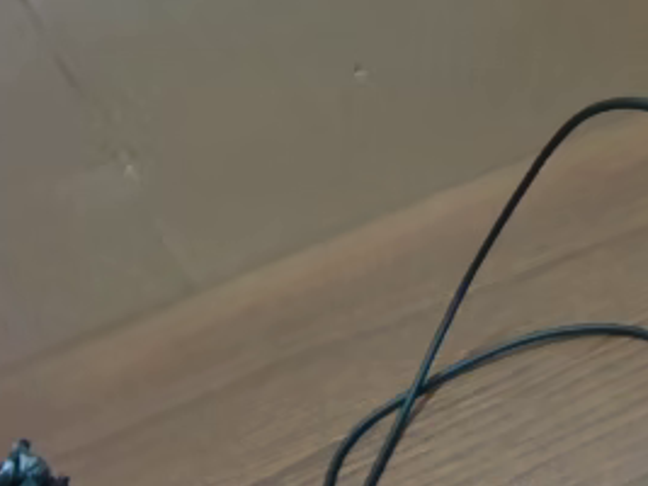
Q1. Quick one: depth of the surface at (59,268)? No need to be exact.
A1. The camera's distance to the surface at (59,268) comes out to 27 inches.

Q2. which one closer to camera, the surface at (1,297) or the surface at (552,168)?
A2. Of the surface at (1,297) and the surface at (552,168), the lower depth value goes to the surface at (552,168).

Q3. Depth-wise, the surface at (622,256) or the surface at (76,147): which comes first?
A3. Weighing the surface at (622,256) against the surface at (76,147) for camera distance, the nearer is the surface at (622,256).

Q4. Need depth of the surface at (40,44) from the camera. No need to be exact.
A4. The camera sees the surface at (40,44) at a depth of 24 inches.

Q5. camera to the surface at (627,78) distance pls
No need to be exact.
A5. The surface at (627,78) appears at a camera distance of 23 inches.

Q6. Between the surface at (59,268) and the surface at (552,168), how far is it? No need to be exact.
A6. From the surface at (552,168) to the surface at (59,268) it is 16 inches.

